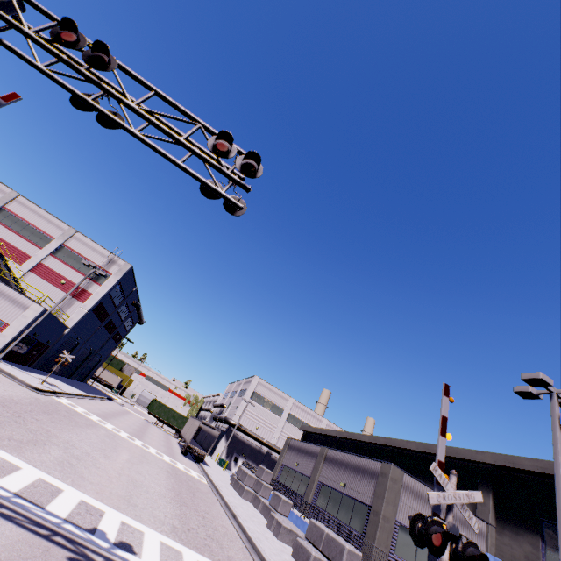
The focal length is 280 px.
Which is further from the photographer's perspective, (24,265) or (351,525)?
(24,265)

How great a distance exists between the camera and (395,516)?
1611 cm

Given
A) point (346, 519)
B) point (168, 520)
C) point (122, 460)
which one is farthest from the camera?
point (346, 519)

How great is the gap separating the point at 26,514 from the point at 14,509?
11.1 inches

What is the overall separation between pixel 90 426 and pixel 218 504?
1034cm

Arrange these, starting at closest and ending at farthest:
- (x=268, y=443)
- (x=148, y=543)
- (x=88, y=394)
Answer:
(x=148, y=543) < (x=88, y=394) < (x=268, y=443)

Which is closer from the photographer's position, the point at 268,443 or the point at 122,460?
the point at 122,460

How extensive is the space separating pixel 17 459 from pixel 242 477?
74.9 feet

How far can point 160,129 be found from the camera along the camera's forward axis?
684 cm

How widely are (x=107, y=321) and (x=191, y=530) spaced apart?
36858 millimetres

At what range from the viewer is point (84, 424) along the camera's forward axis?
62.6ft

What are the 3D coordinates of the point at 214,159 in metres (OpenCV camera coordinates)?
(-1.91, -3.50, 8.09)

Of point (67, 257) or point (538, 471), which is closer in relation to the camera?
point (538, 471)

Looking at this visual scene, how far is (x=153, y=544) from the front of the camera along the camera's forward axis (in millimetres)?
8523

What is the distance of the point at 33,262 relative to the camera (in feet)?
108

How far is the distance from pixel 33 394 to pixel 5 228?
25.3 meters

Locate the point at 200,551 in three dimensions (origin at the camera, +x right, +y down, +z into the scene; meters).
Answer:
(-2.83, 9.58, 9.91)

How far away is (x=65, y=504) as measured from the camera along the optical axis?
791cm

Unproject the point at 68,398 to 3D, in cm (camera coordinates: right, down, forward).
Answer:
(-1960, 1091, 2597)

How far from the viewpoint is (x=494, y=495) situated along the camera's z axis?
19.0m

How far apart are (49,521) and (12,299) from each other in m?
25.4

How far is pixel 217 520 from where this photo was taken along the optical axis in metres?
14.9

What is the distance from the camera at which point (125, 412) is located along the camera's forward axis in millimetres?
43688
